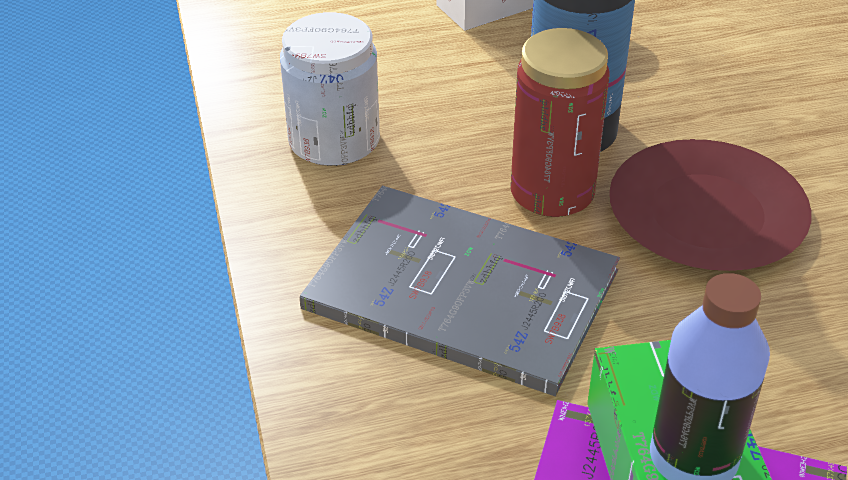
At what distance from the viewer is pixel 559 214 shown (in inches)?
41.93

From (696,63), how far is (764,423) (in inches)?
18.25

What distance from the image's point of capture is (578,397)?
925 millimetres

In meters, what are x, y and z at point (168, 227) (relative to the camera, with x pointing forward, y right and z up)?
(2.230, -0.466, 0.023)

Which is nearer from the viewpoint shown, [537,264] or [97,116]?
[537,264]

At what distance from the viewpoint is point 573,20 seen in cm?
103.7

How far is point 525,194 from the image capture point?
41.89 inches

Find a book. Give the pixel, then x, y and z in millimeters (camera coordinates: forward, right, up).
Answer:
[464,288], at (990, 33, -39)

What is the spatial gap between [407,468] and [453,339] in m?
0.12

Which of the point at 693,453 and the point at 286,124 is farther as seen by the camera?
the point at 286,124

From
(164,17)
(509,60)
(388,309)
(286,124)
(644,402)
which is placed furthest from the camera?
(164,17)

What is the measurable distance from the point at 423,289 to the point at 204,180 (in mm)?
1410

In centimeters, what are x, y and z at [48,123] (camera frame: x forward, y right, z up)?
(245.9, -75.5, 23.4)

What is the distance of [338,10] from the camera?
1.32m

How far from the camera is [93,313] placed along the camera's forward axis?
2.07 meters

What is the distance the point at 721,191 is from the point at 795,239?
89 millimetres

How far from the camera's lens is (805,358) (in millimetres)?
953

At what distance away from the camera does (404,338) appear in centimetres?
96.0
